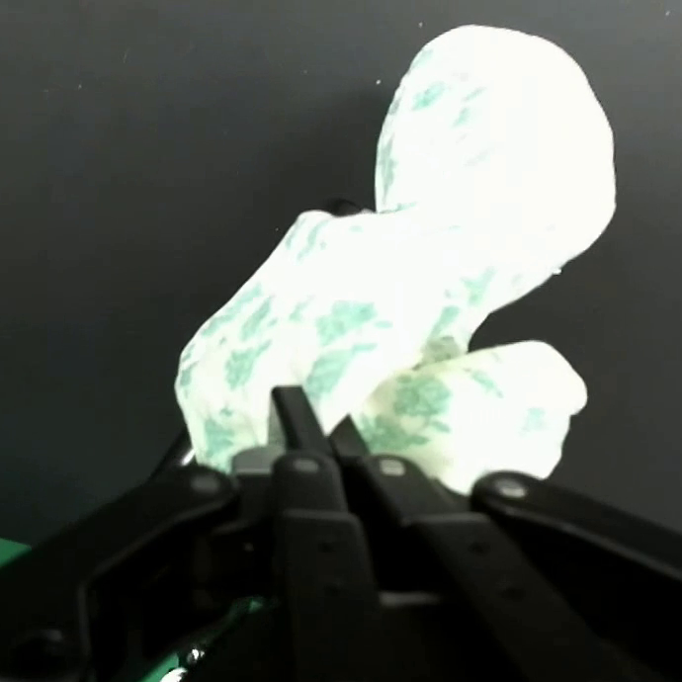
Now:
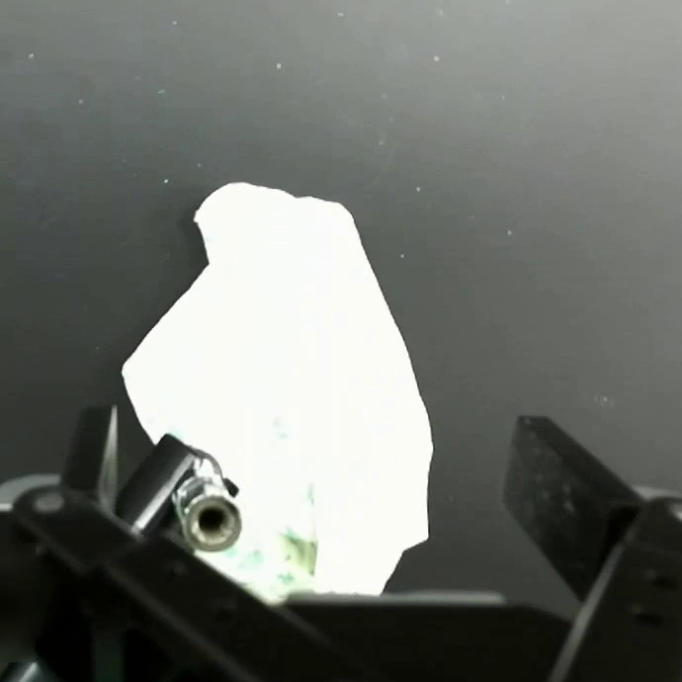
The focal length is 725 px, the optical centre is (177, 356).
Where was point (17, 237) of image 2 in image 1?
[160, 73]
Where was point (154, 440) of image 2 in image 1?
hidden
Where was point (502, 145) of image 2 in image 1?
out of view
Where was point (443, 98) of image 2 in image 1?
out of view
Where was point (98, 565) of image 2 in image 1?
on the gripper
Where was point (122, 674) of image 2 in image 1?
on the gripper
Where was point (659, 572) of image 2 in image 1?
on the gripper
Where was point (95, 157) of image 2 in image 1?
out of view
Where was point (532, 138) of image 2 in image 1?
out of view
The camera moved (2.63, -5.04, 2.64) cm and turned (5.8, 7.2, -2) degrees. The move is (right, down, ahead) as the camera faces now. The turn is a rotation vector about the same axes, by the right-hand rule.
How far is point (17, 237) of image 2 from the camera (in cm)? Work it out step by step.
Same point in image 1: (160, 73)
Lens distortion: small
Without the rotation = (160, 73) rotated by (-5.8, -7.2, 2) degrees = (79, 150)
Disparity in y = 150 - 237 = -87 px
Pixels from centre = 150 - 356 = -206 px
Depth = (focal length * move down - pixels from centre * move ahead) / disparity = (725 * (-5.04) - (-206) * 2.64) / (-87) = (-3654 - (-543.84)) / (-87) = -3110.16 / (-87) = 35.7 cm
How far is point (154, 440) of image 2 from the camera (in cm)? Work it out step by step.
Same point in image 1: hidden, so can't triangulate
Estimated depth ≈ 37.7 cm
